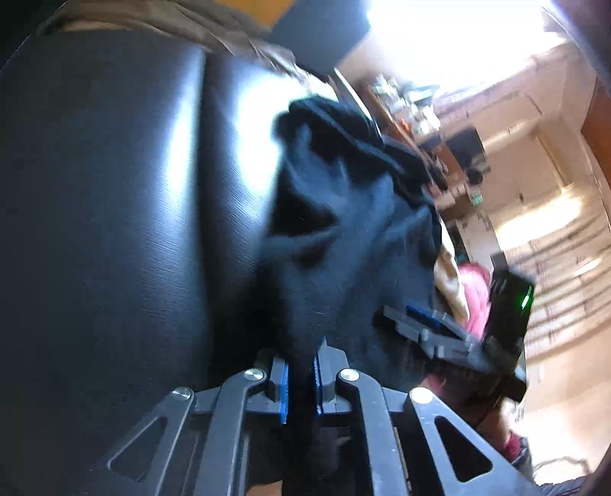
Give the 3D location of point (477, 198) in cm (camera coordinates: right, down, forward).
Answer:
(220.6, -84.4, 224.5)

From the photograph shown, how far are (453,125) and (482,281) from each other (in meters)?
1.24

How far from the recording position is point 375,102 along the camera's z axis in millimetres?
1091

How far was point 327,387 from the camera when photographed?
81 mm

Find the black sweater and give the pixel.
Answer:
(343, 243)

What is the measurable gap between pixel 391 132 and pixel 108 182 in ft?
4.48

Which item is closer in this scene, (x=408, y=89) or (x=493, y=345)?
(x=493, y=345)

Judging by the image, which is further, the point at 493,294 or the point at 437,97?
the point at 437,97

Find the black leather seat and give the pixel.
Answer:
(114, 213)

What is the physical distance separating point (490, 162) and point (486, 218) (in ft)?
2.43

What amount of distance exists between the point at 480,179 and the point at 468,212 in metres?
0.54

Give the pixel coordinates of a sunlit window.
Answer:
(438, 34)

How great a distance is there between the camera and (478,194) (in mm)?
2198

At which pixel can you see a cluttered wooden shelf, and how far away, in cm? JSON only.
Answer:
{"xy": [412, 117], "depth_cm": 115.8}

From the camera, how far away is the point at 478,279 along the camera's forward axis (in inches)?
54.25

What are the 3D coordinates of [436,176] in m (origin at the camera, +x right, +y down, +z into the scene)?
(1.110, -0.735, 1.591)

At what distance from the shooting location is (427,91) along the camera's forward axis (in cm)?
113.5

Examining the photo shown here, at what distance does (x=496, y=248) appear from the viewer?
7.136ft

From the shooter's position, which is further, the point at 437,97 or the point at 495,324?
the point at 437,97

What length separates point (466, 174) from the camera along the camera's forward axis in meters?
2.02

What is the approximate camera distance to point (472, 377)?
0.16 metres
